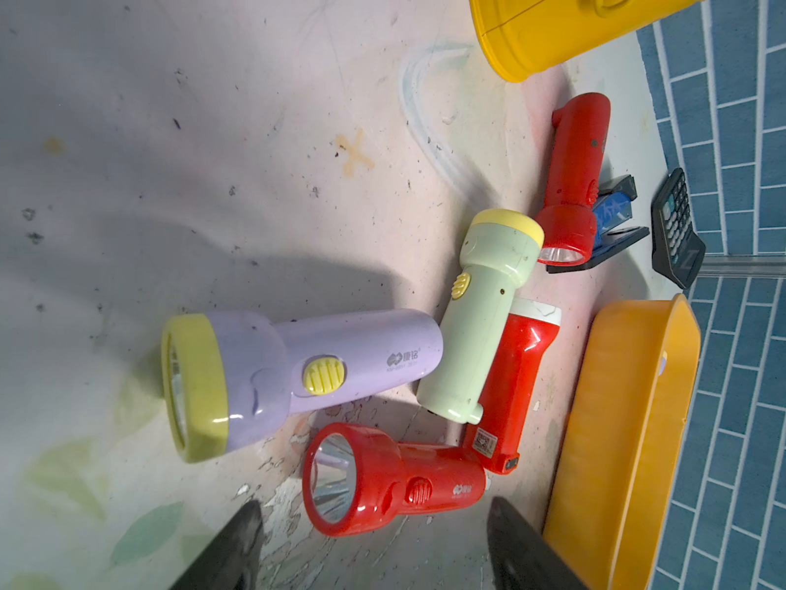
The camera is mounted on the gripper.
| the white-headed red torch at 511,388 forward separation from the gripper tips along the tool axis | 121 millimeters |
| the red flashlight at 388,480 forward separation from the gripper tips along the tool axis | 38 millimeters |
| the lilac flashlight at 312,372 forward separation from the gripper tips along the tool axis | 36 millimeters |
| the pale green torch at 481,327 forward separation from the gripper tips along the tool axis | 108 millimeters |
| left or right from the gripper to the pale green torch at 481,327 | Right |
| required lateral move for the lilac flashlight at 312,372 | Left |
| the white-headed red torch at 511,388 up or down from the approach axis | Down |
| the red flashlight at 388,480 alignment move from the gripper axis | Right: 6 millimeters and down: 40 millimeters |
